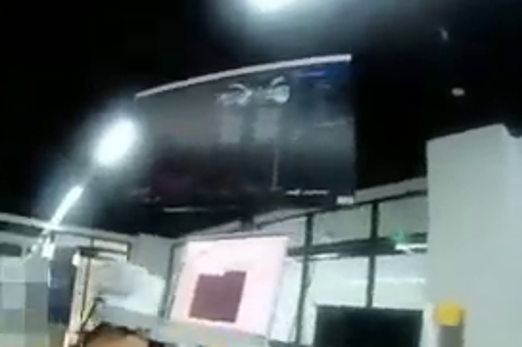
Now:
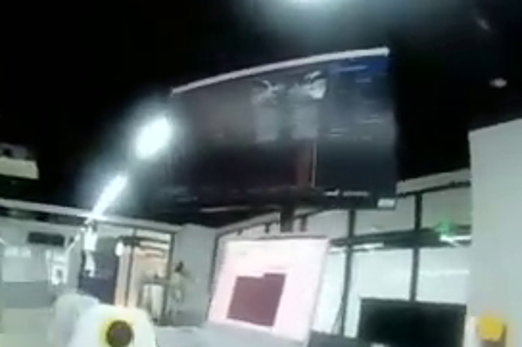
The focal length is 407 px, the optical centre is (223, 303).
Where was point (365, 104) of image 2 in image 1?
[327, 108]
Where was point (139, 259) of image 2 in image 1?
[95, 270]
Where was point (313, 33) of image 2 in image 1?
[279, 40]
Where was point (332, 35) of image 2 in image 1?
[298, 41]
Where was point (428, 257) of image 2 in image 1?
[384, 265]
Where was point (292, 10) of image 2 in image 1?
[260, 16]
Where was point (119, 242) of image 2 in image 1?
[77, 252]
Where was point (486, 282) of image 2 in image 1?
[443, 283]
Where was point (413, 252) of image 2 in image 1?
[369, 260]
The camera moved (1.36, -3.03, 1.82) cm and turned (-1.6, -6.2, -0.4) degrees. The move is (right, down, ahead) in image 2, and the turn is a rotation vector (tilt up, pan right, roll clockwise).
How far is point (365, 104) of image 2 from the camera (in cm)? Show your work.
In image 1: (327, 108)
Lens distortion: too large to triangulate
Estimated depth ≈ 69.8 cm
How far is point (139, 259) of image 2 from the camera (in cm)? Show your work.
In image 1: (95, 270)
Lens distortion: small
Corrected for the turn = (95, 270) rotated by (1.6, 6.2, 0.4) degrees = (142, 259)
Parallax in x = 142 − 139 = 3 px, too small to triangulate
Estimated depth ≈ 507.2 cm
